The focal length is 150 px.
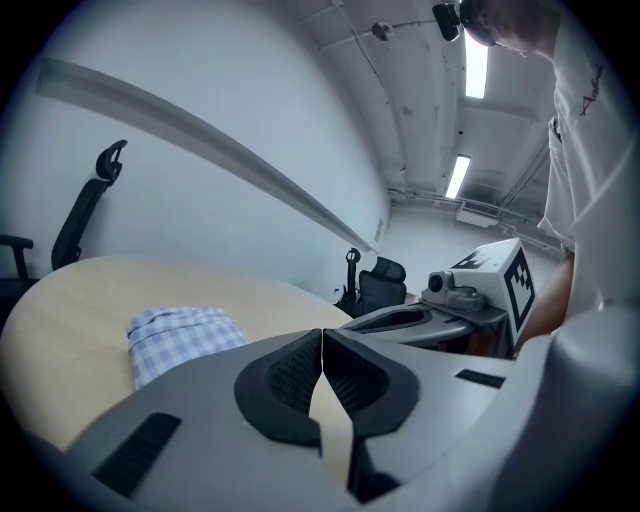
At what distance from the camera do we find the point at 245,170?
1.003 m

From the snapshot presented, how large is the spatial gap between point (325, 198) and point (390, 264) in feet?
3.241

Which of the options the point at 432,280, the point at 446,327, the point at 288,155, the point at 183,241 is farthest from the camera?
the point at 288,155

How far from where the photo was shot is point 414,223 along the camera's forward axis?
3.835 metres

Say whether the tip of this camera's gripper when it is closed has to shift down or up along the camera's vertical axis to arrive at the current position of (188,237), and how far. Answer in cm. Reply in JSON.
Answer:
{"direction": "up", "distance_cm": 17.0}

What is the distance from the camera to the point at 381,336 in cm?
9.5

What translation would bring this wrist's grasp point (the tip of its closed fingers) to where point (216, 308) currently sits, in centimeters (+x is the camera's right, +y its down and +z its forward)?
(-27.6, 8.4, 22.5)

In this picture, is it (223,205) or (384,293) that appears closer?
(223,205)

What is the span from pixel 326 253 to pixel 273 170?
1.377m

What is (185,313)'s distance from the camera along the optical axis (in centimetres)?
26.6

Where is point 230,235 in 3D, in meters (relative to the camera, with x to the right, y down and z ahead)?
(-0.687, -0.152, 1.055)

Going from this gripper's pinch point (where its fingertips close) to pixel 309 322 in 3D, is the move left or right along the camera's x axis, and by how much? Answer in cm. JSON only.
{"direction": "left", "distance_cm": 4.3}

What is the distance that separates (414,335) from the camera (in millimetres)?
88

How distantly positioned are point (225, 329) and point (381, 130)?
9.850ft

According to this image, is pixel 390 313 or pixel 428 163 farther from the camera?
pixel 428 163

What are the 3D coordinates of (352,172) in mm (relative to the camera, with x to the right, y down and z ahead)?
(450, -1177, 1975)

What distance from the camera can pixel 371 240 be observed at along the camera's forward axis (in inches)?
131.40

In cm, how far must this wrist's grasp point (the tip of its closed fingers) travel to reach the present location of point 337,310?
58.7

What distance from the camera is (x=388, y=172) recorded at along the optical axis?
287.0cm

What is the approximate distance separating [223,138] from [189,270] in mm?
854

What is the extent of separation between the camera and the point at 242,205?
3.523 ft

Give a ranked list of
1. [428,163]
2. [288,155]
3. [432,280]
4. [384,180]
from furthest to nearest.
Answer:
[384,180], [428,163], [288,155], [432,280]

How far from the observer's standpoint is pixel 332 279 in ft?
8.440

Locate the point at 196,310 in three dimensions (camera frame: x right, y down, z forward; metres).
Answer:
(-0.301, 0.134, 0.296)

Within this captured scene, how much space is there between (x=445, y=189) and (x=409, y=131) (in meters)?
1.664

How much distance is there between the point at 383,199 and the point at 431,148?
156.6 cm

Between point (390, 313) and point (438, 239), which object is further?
point (438, 239)
